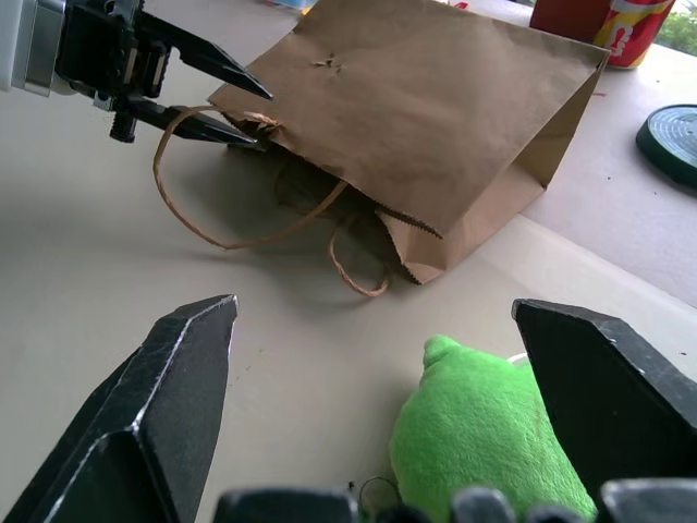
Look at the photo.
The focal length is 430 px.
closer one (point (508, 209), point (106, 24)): Point (106, 24)
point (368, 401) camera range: 20.1 centimetres
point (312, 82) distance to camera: 29.5 centimetres
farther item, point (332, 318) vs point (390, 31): Point (390, 31)
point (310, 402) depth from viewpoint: 20.1 centimetres
